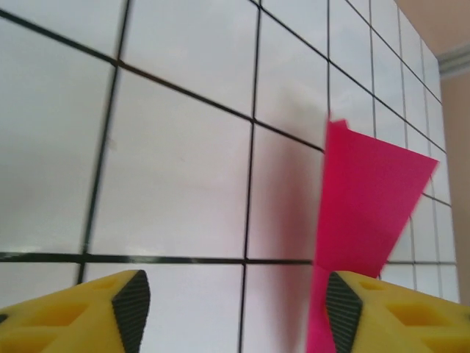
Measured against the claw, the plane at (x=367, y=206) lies right.
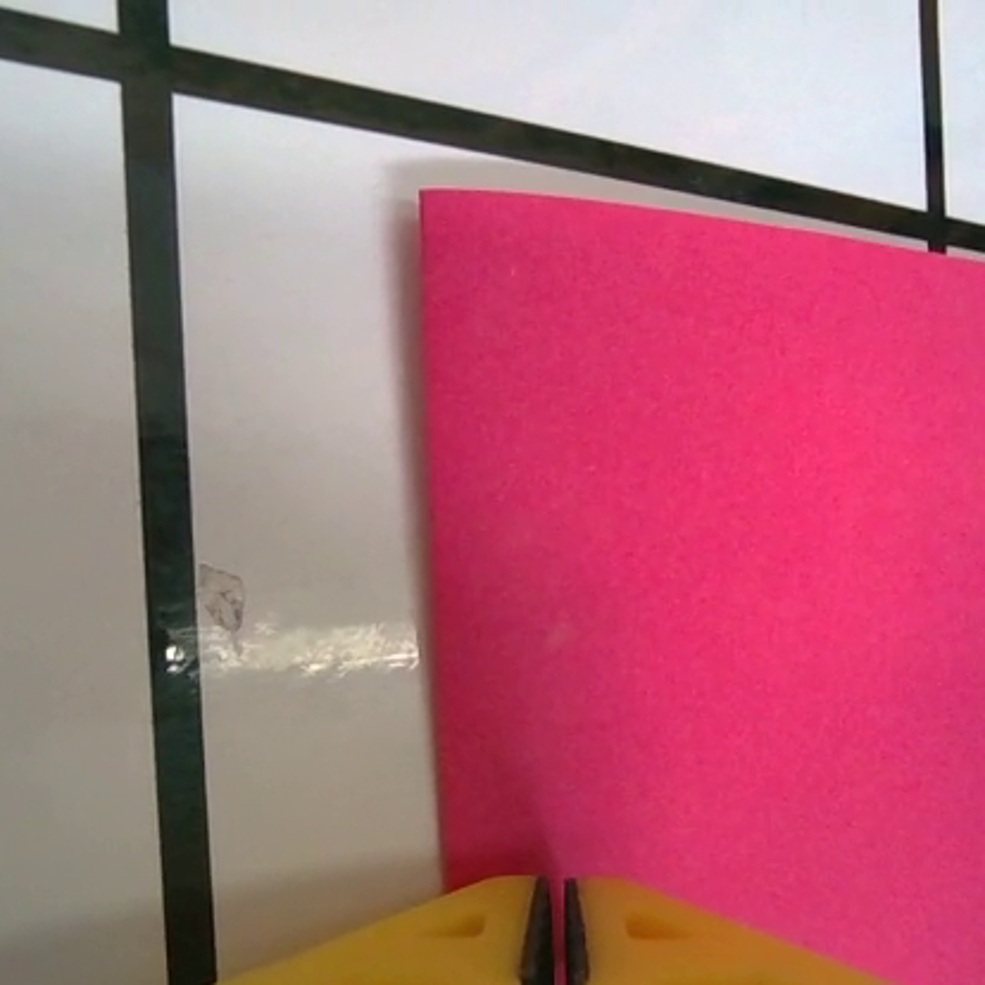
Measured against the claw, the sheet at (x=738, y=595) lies right.
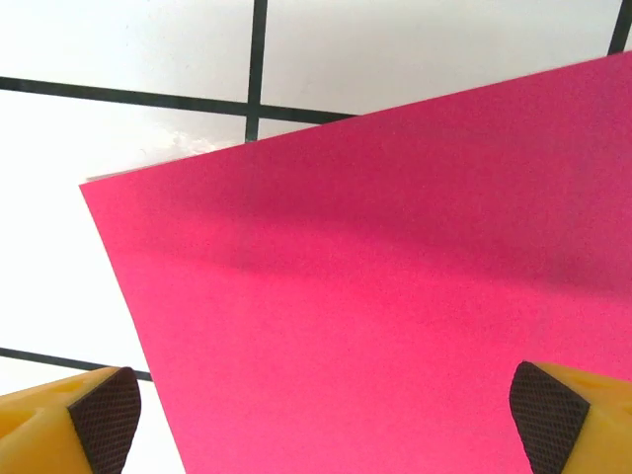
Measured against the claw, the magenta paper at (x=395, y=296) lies right.
